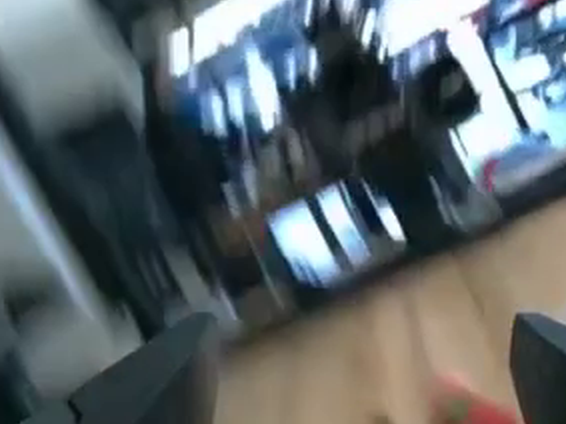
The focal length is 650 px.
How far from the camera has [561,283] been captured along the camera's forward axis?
0.539m

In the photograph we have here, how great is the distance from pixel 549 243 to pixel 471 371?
0.198 metres

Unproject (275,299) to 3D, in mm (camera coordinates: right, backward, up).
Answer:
(-9, -824, -110)

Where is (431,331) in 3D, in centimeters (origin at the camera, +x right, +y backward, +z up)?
(13.7, -58.8, -11.0)

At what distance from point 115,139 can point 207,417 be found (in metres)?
2.167

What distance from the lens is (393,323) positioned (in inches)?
25.78

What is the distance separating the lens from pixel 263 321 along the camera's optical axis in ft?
2.664

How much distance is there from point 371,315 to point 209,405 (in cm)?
62.0

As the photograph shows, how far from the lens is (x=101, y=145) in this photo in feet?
7.078

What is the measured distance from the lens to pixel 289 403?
61.5cm

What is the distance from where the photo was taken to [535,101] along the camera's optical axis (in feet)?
12.273

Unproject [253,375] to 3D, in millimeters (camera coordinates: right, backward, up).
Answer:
(-33, -729, -183)

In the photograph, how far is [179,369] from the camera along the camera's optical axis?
0.083m

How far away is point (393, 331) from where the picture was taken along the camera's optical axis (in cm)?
63.5

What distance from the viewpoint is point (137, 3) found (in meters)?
2.627

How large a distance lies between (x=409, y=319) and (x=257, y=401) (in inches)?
6.90

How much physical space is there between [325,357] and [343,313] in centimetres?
9.6

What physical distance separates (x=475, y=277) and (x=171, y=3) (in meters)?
2.312
